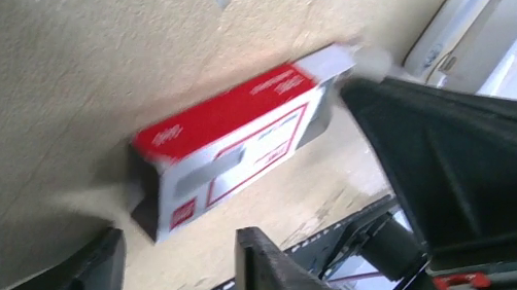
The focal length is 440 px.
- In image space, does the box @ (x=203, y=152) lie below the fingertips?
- Nope.
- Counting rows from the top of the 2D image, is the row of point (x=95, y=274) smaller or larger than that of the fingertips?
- Larger.
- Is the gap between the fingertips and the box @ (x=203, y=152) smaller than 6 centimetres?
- Yep.
